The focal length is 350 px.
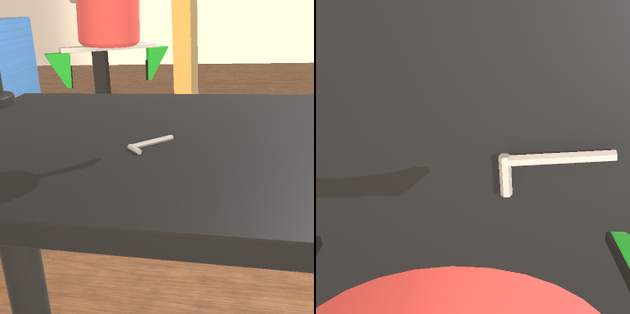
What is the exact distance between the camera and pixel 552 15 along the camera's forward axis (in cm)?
17.5

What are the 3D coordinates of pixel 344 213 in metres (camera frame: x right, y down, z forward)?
(-0.083, 0.036, 0.237)

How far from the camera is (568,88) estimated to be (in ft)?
0.63

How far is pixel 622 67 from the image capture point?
0.18 meters

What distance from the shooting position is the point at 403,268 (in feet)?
0.84

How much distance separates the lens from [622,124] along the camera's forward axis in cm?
19.8

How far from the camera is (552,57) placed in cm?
18.4

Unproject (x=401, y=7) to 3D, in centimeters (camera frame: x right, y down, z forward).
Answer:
(-3.6, -7.6, 17.8)

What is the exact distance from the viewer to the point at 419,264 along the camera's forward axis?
0.828 ft

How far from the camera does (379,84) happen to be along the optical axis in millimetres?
197

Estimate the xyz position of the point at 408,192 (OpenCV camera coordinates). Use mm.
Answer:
(-40, 22, 227)

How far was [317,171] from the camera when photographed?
0.734 ft
